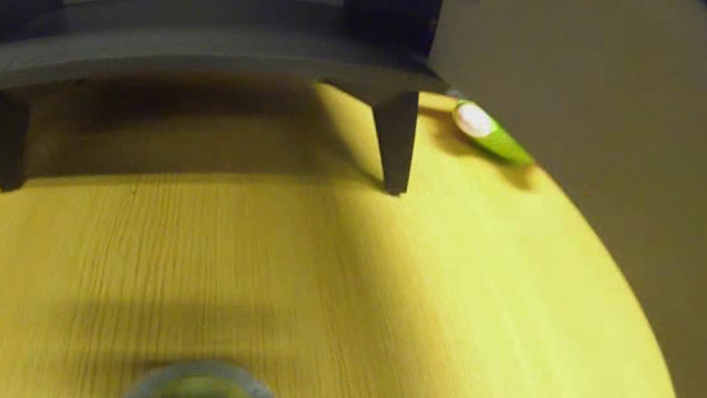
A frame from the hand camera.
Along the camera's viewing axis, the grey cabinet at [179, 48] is 25.7 cm out.
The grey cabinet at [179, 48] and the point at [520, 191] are 38.4 cm apart.
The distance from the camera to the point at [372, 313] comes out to 26.8 cm.
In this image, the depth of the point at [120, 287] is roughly 23.2 cm.
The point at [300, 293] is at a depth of 26.6 cm.
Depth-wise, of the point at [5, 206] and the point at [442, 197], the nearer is the point at [5, 206].
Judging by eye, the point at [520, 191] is 46.8 cm from the camera.
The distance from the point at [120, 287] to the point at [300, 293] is 11.8 cm.
